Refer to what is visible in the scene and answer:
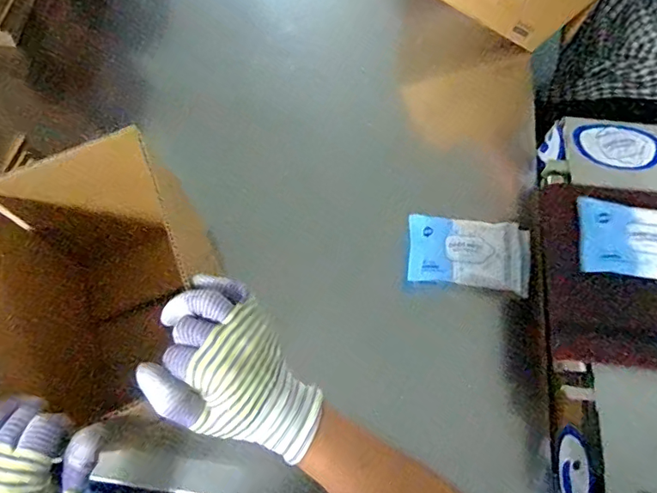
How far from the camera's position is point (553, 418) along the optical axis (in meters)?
0.537

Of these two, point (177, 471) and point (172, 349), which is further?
point (177, 471)

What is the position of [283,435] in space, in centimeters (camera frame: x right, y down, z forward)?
(-3.4, 14.3, 36.3)

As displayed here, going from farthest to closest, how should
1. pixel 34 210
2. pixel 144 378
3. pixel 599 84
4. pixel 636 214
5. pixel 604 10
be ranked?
pixel 604 10 > pixel 599 84 > pixel 636 214 > pixel 34 210 > pixel 144 378

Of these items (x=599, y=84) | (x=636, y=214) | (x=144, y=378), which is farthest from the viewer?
(x=599, y=84)

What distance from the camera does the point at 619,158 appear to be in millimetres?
585

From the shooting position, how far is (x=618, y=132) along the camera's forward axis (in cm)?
60.3

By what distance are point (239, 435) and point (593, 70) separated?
0.857 meters

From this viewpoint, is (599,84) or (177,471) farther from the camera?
(599,84)

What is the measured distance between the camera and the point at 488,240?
587 mm

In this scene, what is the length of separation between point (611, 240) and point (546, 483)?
0.274 meters

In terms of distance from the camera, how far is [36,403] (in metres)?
0.356

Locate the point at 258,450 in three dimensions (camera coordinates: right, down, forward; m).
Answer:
(-0.074, 0.218, 0.515)

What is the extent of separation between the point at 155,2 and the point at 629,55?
937mm

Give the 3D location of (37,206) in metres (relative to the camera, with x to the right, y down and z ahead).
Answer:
(-0.283, -0.039, 0.468)

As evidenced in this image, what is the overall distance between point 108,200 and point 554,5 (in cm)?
65.9

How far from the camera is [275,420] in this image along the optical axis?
361 mm

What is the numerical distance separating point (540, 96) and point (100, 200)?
722 mm

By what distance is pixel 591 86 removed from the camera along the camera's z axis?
82.0cm

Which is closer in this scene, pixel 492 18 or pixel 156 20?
pixel 492 18

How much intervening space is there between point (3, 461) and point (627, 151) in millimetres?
692

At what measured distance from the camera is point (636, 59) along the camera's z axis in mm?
831

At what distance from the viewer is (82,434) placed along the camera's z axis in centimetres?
33.2
